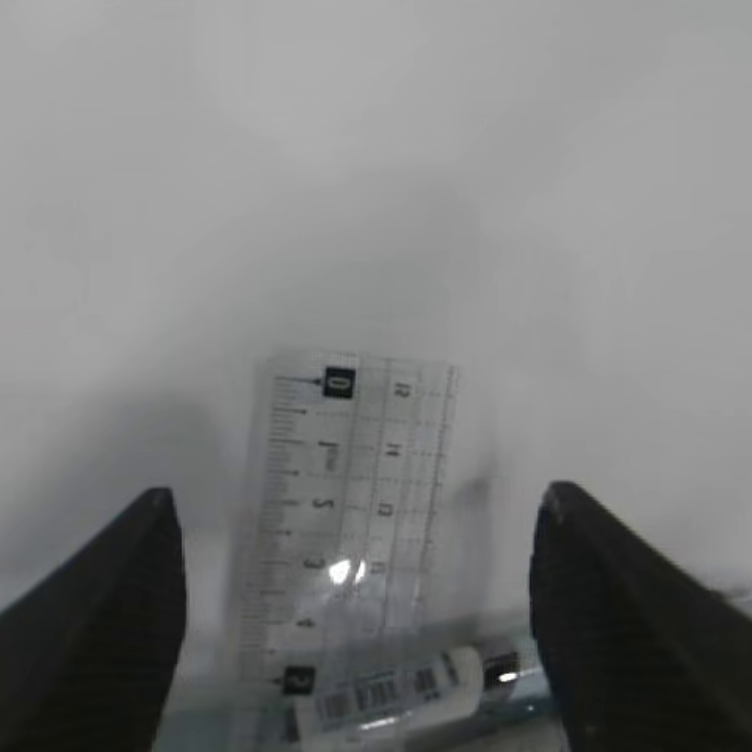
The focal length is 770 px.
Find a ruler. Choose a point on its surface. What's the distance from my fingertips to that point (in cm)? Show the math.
Where the fingertips would meet: at (355, 507), depth ≈ 12.1 cm
Ruler: at (354, 426), depth ≈ 13.6 cm
Forward = object depth - fingertip depth = 13.6 - 12.1 = 1.5 cm
Right of the fingertips ≈ 0.0 cm
Down from the fingertips ≈ -1.1 cm
Straight-line distance = √(forward² + right² + down²) = √(1.5² + 0.0² + (-1.1)²) = 1.9 cm
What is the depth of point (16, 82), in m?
0.12
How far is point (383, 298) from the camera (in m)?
0.14
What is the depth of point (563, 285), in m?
0.14
